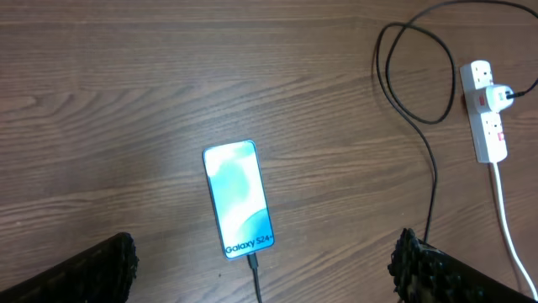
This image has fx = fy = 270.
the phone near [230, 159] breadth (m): 0.073
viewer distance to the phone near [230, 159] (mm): 389
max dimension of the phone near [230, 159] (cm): 15.9
